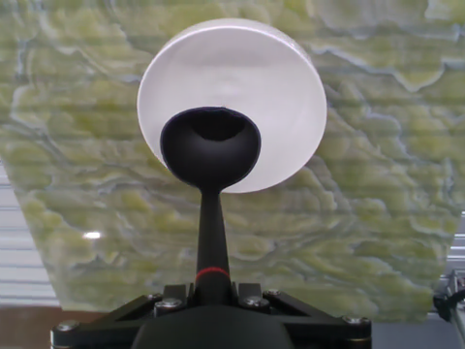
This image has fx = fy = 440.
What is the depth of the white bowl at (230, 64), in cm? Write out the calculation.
Real size ≈ 17.9 cm
Opposite edges: (150, 65), (319, 141)
Apparent size = √((319 − 150)² + (141 − 65)²) = 185 px
Depth = focal length × real size ÷ apparent size = 440 × 17.9 ÷ 185 = 42.6 cm
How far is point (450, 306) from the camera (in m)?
0.624
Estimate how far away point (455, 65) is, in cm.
45.8
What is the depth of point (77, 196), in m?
0.612
